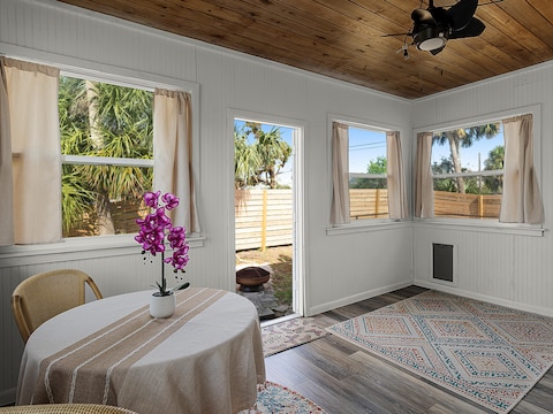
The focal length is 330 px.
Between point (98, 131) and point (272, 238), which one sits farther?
point (272, 238)

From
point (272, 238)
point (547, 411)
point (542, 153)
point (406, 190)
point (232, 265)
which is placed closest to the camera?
point (547, 411)

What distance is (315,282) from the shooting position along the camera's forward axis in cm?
368

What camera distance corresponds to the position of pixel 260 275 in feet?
14.5

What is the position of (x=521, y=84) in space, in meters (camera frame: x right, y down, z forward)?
(2.69, -1.35, 3.75)

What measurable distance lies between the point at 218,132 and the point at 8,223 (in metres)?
1.67

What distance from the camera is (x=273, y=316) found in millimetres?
3651

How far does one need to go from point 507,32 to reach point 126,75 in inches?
123

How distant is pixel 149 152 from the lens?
8.91 feet

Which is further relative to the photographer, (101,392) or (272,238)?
(272,238)

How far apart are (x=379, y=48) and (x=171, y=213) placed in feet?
7.84

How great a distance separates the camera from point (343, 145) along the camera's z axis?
3.93 metres

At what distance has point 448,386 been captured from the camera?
230 cm

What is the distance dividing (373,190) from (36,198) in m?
3.71

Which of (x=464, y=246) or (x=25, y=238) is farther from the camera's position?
(x=464, y=246)

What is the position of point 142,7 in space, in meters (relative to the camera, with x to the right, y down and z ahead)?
(-0.94, -1.40, 2.32)

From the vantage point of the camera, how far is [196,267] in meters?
2.85

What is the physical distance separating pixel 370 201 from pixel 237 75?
7.82ft

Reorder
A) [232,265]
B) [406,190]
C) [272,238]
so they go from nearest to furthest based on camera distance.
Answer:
[232,265]
[406,190]
[272,238]

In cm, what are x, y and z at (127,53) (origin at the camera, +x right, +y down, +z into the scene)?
(-114, -117, 252)

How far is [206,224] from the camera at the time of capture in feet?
9.60

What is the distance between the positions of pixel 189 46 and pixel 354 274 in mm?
3027

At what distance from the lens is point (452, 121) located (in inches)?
170
